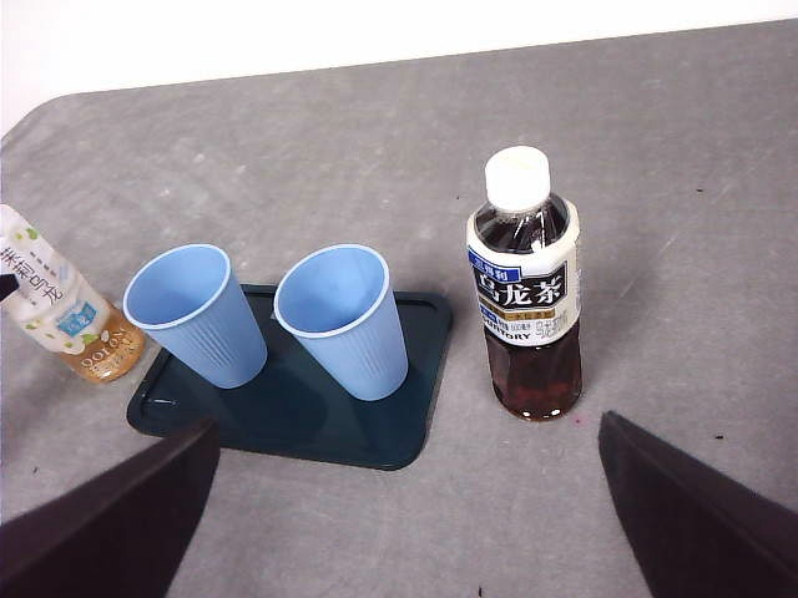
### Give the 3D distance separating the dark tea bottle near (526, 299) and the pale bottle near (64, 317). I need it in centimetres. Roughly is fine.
37 cm

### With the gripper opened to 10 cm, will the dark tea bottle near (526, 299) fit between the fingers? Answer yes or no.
yes

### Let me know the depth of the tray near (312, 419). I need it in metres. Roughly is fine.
0.44 m

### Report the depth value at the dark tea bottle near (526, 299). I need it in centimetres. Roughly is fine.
30 cm

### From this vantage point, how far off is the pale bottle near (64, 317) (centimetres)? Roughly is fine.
45 cm

